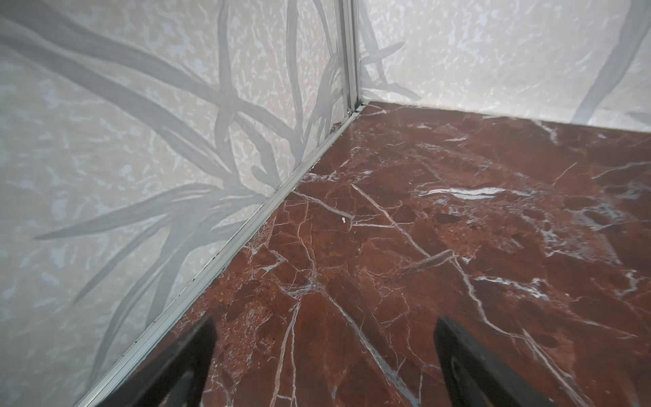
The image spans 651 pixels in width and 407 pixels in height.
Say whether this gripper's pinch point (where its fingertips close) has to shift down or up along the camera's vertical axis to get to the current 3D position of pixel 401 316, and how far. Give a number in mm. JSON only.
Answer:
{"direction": "down", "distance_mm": 47}

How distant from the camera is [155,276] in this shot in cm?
28.8

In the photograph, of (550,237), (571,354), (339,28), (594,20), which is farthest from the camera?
(339,28)

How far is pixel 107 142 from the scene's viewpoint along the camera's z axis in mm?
217

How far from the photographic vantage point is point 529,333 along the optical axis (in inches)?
7.25

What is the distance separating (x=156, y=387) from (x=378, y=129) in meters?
0.413

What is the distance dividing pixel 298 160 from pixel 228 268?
0.247m

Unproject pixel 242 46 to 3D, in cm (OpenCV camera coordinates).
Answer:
(-10.7, -19.2, 30.0)

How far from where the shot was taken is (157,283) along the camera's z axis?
0.956 feet

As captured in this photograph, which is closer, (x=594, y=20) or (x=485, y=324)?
(x=485, y=324)

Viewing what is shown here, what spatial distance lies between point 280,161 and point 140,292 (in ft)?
0.870

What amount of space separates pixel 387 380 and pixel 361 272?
3.48 inches

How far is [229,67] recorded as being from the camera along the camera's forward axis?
0.293 meters

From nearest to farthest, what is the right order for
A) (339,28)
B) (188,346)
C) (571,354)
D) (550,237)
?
(188,346) < (571,354) < (550,237) < (339,28)

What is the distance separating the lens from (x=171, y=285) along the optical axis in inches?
12.09

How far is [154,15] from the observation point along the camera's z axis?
8.65 inches

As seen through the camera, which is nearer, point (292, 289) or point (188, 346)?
point (188, 346)

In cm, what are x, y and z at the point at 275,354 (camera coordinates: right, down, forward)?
(-4.5, 12.8, 20.6)

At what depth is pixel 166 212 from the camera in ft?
0.916

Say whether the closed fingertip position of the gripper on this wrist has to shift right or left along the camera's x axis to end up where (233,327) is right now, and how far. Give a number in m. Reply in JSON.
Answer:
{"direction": "left", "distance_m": 0.090}

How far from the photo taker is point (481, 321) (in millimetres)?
196

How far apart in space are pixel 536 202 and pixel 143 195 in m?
0.445

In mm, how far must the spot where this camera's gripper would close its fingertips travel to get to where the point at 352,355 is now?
127

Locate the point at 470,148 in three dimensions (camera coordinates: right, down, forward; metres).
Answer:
(0.216, -0.074, 0.338)

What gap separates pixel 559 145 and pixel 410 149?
0.630ft

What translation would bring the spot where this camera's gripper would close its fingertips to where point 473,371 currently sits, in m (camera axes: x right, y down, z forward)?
(0.047, -0.001, -0.023)

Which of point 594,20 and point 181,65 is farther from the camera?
point 594,20
